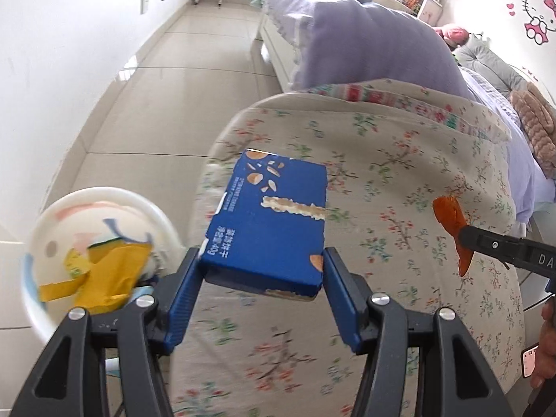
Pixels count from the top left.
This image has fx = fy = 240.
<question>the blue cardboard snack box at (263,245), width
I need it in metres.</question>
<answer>0.055 metres</answer>
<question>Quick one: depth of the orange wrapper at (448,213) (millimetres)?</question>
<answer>163 millimetres</answer>
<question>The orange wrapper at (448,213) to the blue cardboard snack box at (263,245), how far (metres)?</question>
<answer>0.167 metres</answer>
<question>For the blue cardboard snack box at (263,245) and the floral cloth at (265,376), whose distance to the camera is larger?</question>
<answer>the floral cloth</answer>
